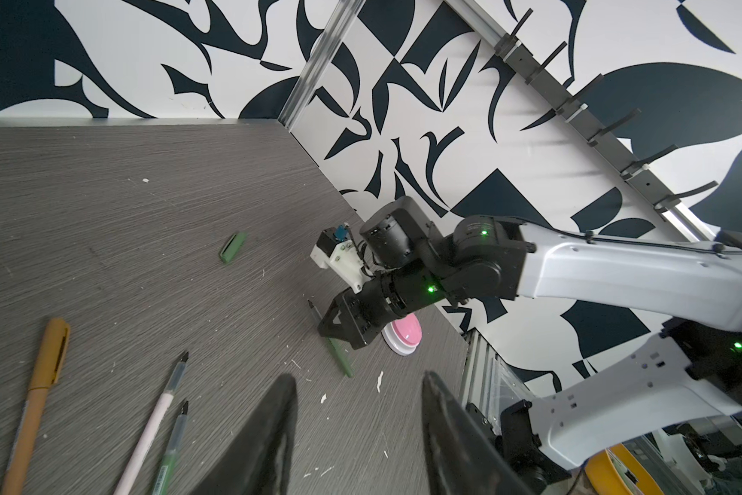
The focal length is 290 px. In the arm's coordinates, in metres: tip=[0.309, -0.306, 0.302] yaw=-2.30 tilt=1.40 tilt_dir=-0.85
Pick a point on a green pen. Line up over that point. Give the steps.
Green pen: at (169, 459)
Going straight down, the gripper lands: below the image
Gap right in the image ≈ -0.012 m
Gap up in the image ≈ 0.042 m
Image right, in the arm's axes = (cos(yaw), sin(yaw)) = (cos(-2.30), sin(-2.30)) = (-0.666, -0.746)
Image up, in the arm's axes = (-sin(yaw), cos(yaw)) = (0.746, -0.666)
Move = gap right · image right + gap up · image up = -0.012 · (-0.666, -0.746) + 0.042 · (0.746, -0.666) = (0.039, -0.019) m
Target = tip + move = (0.309, -0.306) + (0.039, -0.019) = (0.348, -0.325) m
Distance to move = √(0.039² + (-0.019)²) = 0.043 m
Lined up to begin with (within 0.02 m)? 0.043 ≥ 0.02, so no
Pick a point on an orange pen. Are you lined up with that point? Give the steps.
Orange pen: at (54, 340)
Going straight down, the gripper lands: below the image
Gap right in the image ≈ -0.141 m
Gap up in the image ≈ 0.106 m
Image right, in the arm's axes = (cos(yaw), sin(yaw)) = (cos(-2.30), sin(-2.30)) = (-0.666, -0.746)
Image up, in the arm's axes = (-sin(yaw), cos(yaw)) = (0.746, -0.666)
Move = gap right · image right + gap up · image up = -0.141 · (-0.666, -0.746) + 0.106 · (0.746, -0.666) = (0.173, 0.035) m
Target = tip + move = (0.309, -0.306) + (0.173, 0.035) = (0.482, -0.271) m
Distance to move = √(0.173² + 0.035²) = 0.177 m
Lined up (within 0.02 m)? 0.177 ≥ 0.02, so no
